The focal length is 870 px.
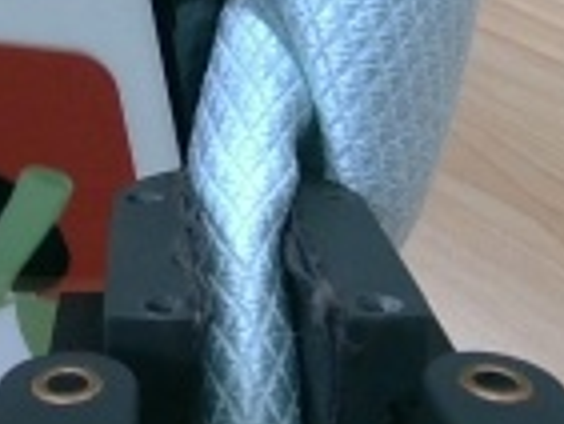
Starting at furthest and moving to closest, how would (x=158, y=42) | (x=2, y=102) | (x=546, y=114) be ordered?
1. (x=546, y=114)
2. (x=2, y=102)
3. (x=158, y=42)

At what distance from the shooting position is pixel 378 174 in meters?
0.105

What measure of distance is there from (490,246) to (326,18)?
0.199m

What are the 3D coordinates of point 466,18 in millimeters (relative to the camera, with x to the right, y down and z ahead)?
(21, -23, 107)

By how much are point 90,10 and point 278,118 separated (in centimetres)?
3.1

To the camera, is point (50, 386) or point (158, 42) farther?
point (158, 42)

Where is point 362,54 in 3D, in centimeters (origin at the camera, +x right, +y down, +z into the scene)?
(0.8, -1.7, 9.7)

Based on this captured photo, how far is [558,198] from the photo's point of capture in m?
0.288

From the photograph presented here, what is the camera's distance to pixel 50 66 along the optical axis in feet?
0.387

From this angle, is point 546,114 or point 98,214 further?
point 546,114

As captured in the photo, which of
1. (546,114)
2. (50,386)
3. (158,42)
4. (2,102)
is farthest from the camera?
(546,114)

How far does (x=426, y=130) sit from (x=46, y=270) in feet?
0.226

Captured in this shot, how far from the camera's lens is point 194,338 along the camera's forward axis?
0.075 meters

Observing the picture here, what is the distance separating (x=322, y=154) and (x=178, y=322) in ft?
0.113

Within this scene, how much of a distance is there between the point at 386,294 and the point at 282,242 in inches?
0.67

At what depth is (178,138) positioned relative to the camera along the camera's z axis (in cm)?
9.8

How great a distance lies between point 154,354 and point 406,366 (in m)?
0.022

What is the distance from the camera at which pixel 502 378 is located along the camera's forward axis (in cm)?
7.5

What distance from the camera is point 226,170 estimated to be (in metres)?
0.094

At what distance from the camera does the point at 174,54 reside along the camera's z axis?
0.092 meters

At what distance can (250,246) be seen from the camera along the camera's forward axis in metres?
0.091

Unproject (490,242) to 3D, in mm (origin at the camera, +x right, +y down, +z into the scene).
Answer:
(63, 9, 283)

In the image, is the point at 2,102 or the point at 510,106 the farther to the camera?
the point at 510,106
